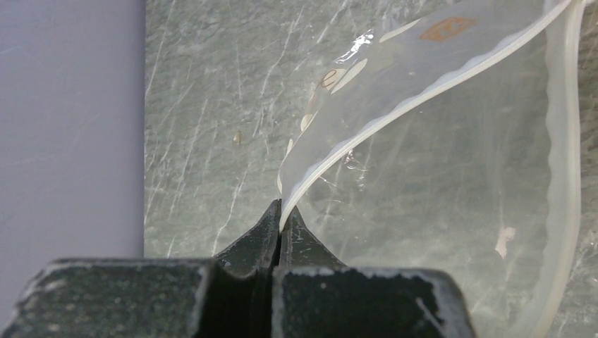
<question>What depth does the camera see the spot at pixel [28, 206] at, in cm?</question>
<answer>approximately 37.3 centimeters</answer>
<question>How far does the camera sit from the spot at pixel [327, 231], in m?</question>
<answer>approximately 0.377 meters</answer>
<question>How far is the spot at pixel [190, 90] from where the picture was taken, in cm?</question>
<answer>approximately 47.2 centimeters</answer>
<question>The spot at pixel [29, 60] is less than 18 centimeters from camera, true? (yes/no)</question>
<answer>no</answer>
